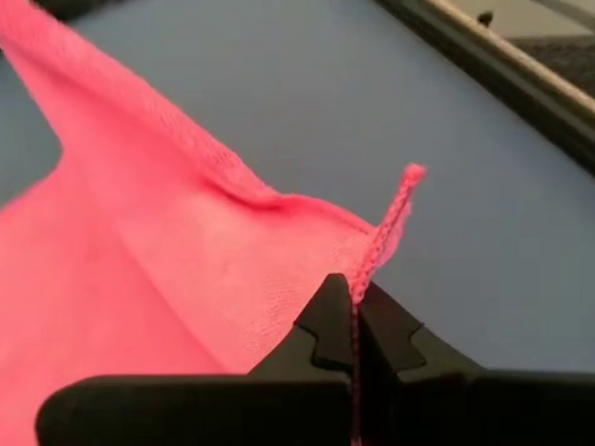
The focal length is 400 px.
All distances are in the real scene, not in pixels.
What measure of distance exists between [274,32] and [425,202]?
8.49 inches

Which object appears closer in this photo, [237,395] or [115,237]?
[237,395]

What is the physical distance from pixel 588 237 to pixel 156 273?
0.776ft

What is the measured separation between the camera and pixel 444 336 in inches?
7.73

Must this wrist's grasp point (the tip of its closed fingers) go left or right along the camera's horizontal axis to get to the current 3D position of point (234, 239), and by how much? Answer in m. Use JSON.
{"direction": "left", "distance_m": 0.047}

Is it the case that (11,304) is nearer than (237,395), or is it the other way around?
(237,395)

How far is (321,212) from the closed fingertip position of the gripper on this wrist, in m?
0.122

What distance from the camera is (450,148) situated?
25.5 centimetres

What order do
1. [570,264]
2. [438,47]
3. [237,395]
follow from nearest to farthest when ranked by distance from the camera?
[237,395]
[570,264]
[438,47]

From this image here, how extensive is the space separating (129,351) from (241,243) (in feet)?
0.263

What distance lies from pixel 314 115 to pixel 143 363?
0.195 metres

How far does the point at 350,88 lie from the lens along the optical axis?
300 millimetres

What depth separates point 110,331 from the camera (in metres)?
0.219

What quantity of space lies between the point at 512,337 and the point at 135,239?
21.3 cm

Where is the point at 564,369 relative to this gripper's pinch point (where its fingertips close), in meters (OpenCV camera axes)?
(0.110, 0.048, 0.070)

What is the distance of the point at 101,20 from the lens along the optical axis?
16.09 inches

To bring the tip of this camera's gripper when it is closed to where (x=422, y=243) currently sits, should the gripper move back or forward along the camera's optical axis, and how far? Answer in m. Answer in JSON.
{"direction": "forward", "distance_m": 0.116}

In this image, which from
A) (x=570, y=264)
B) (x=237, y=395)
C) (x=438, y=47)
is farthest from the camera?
(x=438, y=47)

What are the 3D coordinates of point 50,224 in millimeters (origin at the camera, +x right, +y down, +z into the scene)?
(-166, 1, 271)

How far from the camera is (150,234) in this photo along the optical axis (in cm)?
23.9

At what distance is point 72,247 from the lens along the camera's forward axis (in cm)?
25.7

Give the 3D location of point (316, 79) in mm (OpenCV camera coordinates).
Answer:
(15, -111, 311)

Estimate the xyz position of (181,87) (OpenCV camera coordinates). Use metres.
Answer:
(-0.096, -0.112, 0.332)

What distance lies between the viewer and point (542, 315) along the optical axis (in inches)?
7.60

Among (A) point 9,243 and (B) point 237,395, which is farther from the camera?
(A) point 9,243

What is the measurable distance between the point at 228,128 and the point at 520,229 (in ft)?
0.674

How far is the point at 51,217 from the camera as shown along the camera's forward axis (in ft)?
0.901
